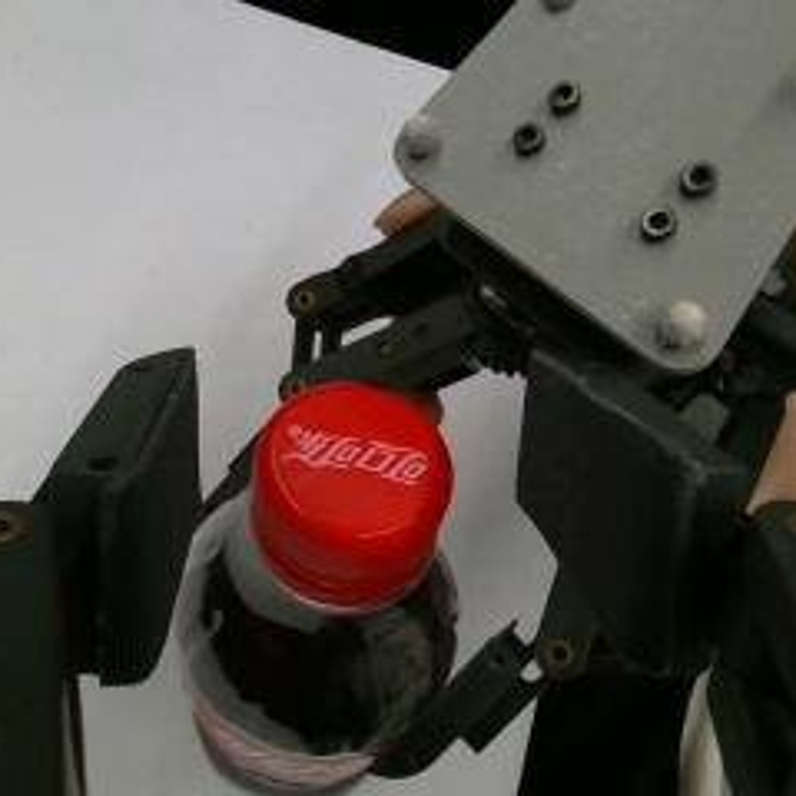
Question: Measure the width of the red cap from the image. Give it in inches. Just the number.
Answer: 1.2

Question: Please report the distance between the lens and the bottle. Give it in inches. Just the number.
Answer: 4.8

